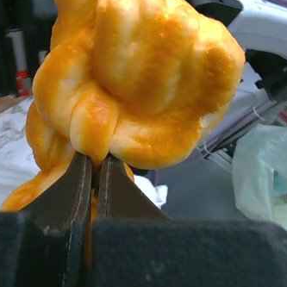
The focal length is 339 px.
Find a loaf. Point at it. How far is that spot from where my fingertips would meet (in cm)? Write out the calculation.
Where the fingertips would meet: at (100, 153), depth ≈ 14.9 cm
Loaf: at (130, 64), depth ≈ 11.2 cm
Forward = object depth - fingertip depth = 11.2 - 14.9 = -3.7 cm
Right of the fingertips ≈ 1.1 cm
Down from the fingertips ≈ -3.4 cm
Straight-line distance = sqrt(forward^2 + right^2 + down^2) = sqrt((-3.7)^2 + 1.1^2 + (-3.4)^2) = 5.1 cm
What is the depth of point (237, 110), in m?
0.509
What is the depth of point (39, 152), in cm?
13.6
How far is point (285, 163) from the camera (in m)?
0.830
